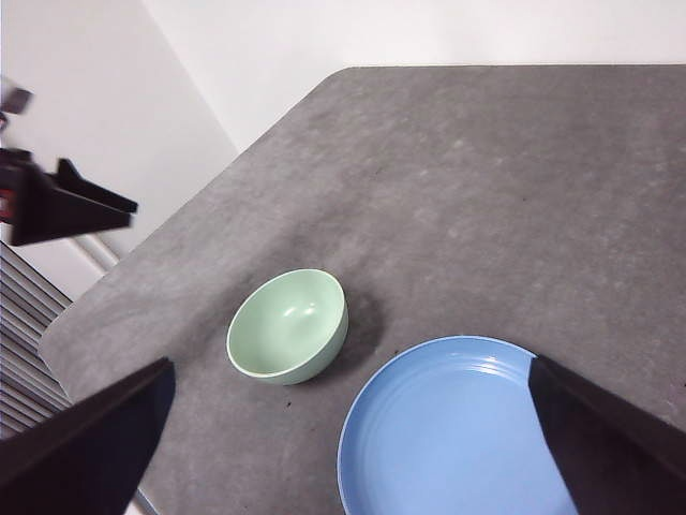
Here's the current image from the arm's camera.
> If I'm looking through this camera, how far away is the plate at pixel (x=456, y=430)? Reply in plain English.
That's 40.7 centimetres.
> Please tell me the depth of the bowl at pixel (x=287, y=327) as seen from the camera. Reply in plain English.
56.7 centimetres from the camera.
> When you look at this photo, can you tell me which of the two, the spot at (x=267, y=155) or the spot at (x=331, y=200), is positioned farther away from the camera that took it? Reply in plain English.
The farther one is the spot at (x=267, y=155).
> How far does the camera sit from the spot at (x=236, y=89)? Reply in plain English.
Its depth is about 135.7 centimetres.
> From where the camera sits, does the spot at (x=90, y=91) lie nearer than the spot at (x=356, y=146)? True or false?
False
